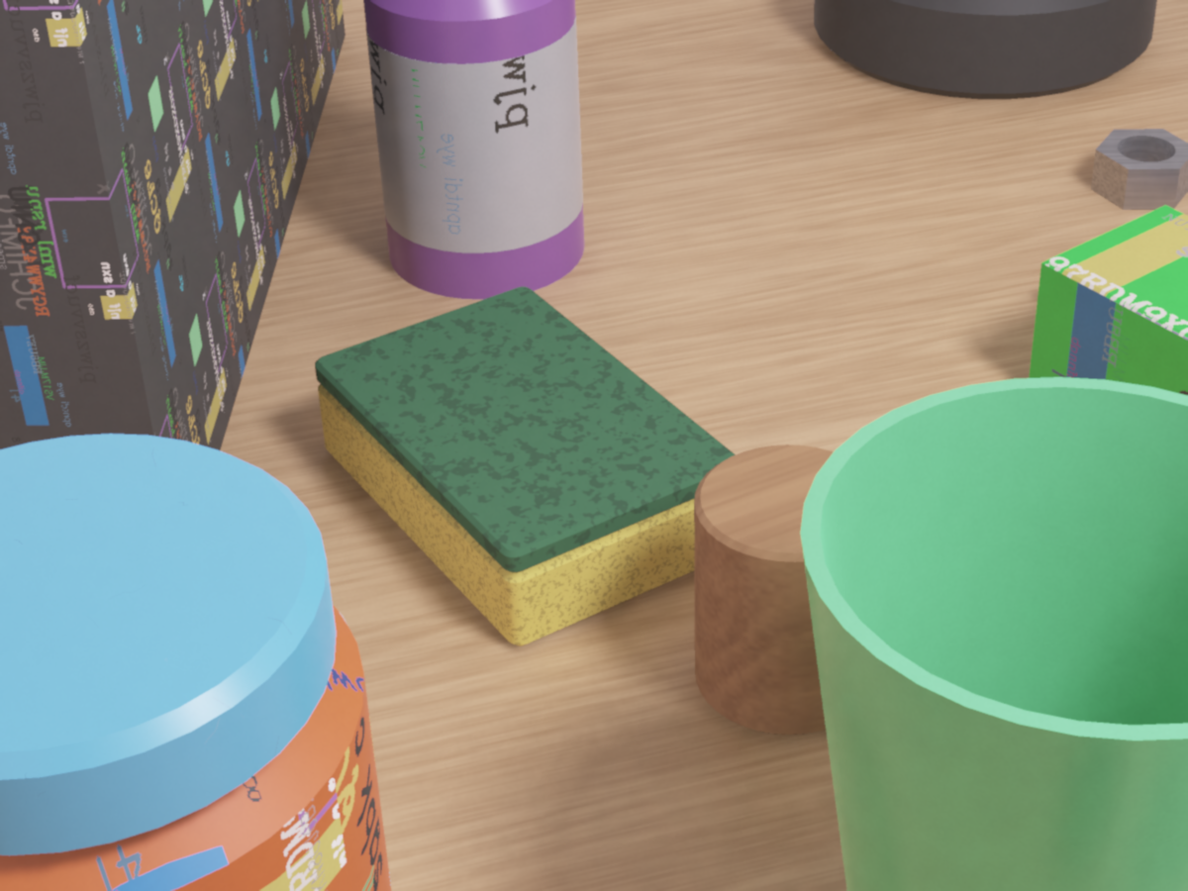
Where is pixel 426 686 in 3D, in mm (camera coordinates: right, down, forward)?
(-36, 52, 447)

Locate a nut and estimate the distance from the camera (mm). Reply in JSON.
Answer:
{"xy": [1141, 168], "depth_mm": 600}

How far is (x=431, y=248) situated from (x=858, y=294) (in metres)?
0.12

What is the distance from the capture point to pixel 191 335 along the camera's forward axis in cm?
49.1

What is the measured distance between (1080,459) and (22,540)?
7.45 inches

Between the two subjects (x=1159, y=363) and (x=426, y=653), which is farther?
(x=1159, y=363)

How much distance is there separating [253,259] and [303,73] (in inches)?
4.00

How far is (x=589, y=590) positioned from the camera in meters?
0.46

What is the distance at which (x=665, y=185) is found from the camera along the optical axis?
24.79 inches

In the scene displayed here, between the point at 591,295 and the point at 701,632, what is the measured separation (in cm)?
17.0

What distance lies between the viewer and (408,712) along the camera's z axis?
44.1 centimetres

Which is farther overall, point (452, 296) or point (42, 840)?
point (452, 296)

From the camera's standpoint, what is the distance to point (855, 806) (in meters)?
0.33

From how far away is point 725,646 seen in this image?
424mm

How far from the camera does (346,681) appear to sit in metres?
0.25

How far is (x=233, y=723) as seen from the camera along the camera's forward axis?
22.2 centimetres

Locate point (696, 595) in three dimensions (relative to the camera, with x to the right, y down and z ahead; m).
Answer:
(0.021, 0.031, 0.429)

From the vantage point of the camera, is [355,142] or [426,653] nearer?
[426,653]
